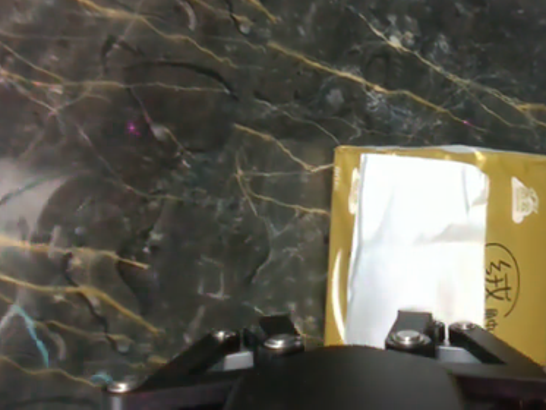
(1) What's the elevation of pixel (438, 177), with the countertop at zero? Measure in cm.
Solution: around 6.0 cm
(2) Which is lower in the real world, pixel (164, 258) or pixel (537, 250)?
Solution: pixel (164, 258)
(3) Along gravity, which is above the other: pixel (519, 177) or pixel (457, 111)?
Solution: pixel (519, 177)
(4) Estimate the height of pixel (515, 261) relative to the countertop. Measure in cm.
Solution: around 5.7 cm
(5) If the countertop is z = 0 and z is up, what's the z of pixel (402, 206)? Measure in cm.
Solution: around 5.8 cm
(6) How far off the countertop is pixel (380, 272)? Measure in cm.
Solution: around 5.7 cm
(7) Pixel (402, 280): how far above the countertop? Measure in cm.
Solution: around 5.7 cm
